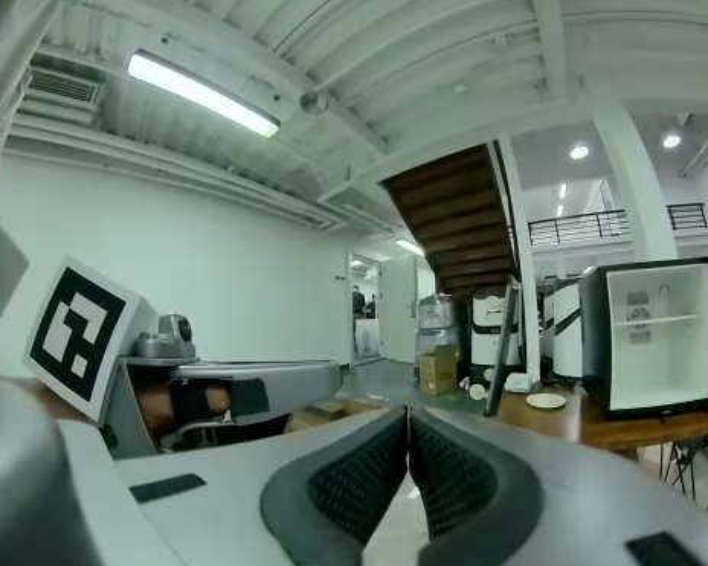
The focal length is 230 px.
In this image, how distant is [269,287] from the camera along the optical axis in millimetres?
4663

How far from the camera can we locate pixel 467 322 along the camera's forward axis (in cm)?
384.2

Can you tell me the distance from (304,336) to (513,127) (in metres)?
5.29

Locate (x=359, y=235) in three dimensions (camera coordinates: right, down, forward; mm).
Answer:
(127, -1311, 6341)

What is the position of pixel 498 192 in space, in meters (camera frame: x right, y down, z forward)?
(2.355, -1.579, 3.231)

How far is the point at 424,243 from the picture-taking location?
471.6cm

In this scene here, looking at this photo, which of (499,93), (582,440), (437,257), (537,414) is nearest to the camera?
(582,440)

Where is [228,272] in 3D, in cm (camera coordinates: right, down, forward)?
(-234.8, -21.2, 417.2)

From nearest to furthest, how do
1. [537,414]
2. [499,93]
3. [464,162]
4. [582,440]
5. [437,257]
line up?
[582,440] < [537,414] < [499,93] < [464,162] < [437,257]

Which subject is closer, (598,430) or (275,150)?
(598,430)

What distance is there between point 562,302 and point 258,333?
16.434 ft

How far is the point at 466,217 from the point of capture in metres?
3.89

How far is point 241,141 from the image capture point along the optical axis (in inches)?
128.22

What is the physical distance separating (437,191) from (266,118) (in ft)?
9.26

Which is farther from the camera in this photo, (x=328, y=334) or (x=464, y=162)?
(x=328, y=334)

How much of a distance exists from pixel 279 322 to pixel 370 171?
11.047 ft

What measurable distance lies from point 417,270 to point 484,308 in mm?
2933

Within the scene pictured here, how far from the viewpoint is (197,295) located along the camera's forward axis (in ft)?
12.49

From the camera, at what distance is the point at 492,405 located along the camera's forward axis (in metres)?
2.03

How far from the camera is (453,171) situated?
3.34 m

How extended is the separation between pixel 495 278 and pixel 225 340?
5.59 metres

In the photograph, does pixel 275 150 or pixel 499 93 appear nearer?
pixel 499 93

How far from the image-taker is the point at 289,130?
3080mm
